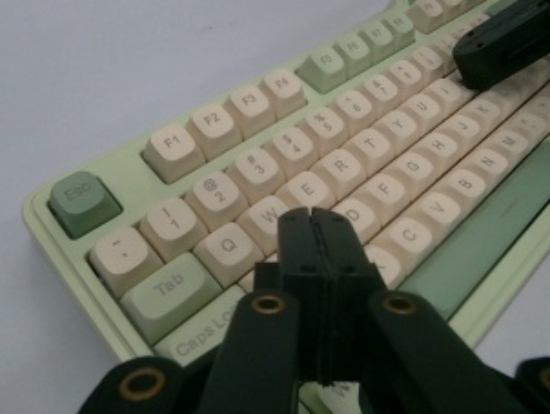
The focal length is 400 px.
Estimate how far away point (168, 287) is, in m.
0.120
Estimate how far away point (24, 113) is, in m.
0.203
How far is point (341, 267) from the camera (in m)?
0.074
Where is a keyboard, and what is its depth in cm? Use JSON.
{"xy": [459, 170], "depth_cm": 16.0}
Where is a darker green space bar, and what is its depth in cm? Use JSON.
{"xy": [450, 272], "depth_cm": 13.5}
